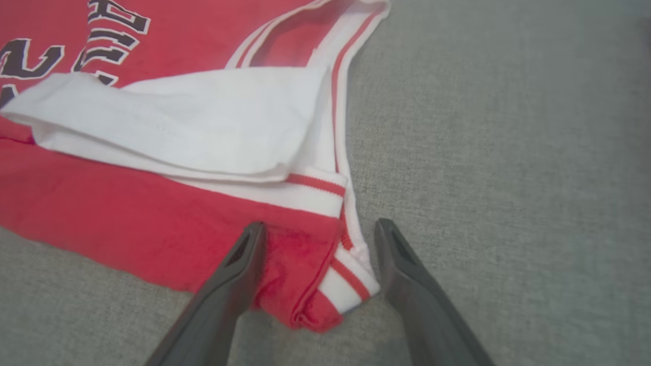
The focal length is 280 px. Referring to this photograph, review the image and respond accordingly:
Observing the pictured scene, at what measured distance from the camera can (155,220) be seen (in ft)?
0.352

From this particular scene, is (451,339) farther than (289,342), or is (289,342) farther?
(289,342)

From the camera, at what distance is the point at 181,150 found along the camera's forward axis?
108 mm

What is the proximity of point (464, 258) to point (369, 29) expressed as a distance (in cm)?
12.2

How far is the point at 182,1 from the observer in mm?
181

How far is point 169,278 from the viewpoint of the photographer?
99mm

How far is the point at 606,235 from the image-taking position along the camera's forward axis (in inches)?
3.58

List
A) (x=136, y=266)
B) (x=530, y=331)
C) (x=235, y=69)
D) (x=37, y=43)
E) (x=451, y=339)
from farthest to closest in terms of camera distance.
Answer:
(x=37, y=43), (x=235, y=69), (x=136, y=266), (x=530, y=331), (x=451, y=339)

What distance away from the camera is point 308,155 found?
0.110 meters

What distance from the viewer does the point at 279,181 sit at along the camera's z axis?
3.93 inches

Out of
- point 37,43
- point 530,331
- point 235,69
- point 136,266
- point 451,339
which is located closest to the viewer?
point 451,339

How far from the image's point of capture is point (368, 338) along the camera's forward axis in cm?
8.6

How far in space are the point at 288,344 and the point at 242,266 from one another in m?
0.033

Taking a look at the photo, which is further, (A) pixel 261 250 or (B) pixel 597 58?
(B) pixel 597 58

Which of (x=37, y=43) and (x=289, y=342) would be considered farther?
(x=37, y=43)

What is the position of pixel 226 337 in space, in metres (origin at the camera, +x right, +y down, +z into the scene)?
(-0.026, 0.041, 0.068)

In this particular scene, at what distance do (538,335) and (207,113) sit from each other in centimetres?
14.1

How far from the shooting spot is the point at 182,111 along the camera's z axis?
11.5 cm

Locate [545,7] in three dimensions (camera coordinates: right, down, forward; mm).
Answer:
(114, -91, 148)

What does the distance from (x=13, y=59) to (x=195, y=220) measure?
0.716ft

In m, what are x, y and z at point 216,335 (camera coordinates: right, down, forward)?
(-0.026, 0.037, 0.063)

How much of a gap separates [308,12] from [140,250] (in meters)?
0.145

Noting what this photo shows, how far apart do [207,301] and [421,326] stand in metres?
0.055
